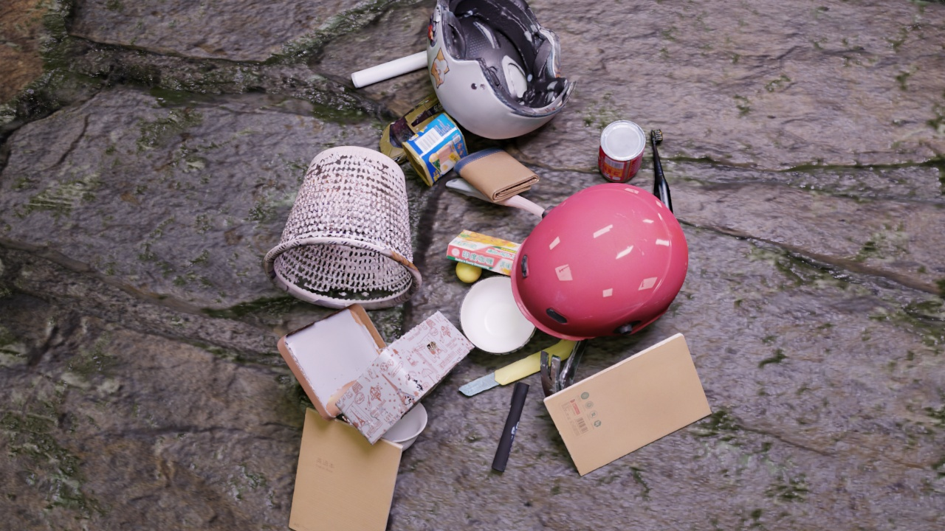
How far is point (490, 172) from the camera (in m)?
1.038
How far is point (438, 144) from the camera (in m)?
1.050
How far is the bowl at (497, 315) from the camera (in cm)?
101.2
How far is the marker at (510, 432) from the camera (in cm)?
99.3
